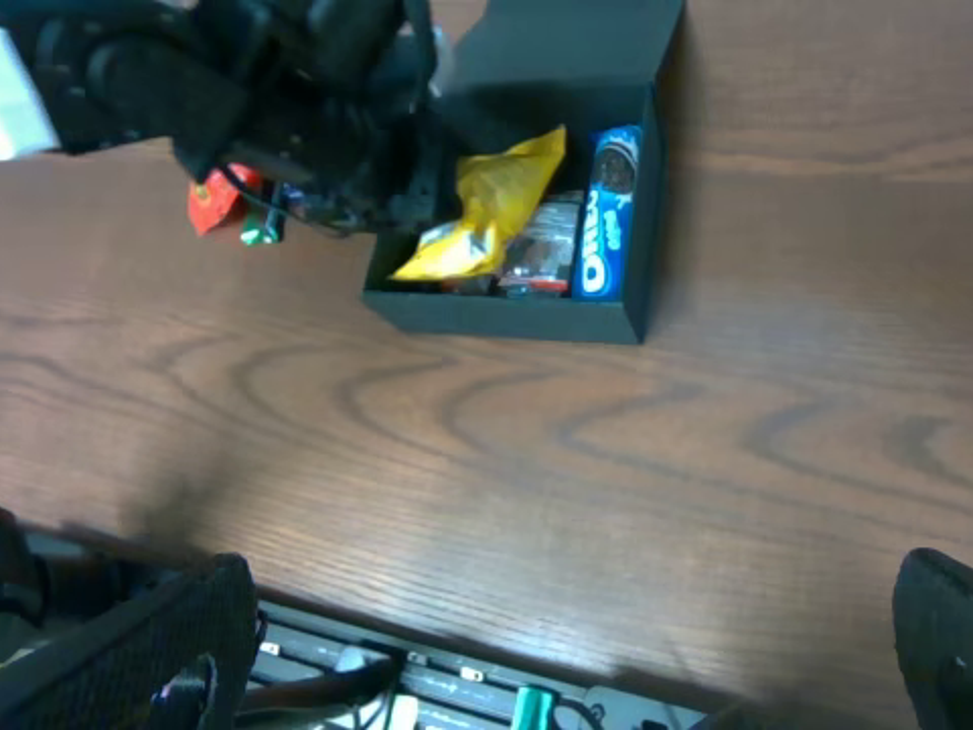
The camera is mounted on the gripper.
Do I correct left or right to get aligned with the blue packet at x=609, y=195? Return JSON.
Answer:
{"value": "right"}
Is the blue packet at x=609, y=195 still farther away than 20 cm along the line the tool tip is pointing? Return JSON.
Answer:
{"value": true}
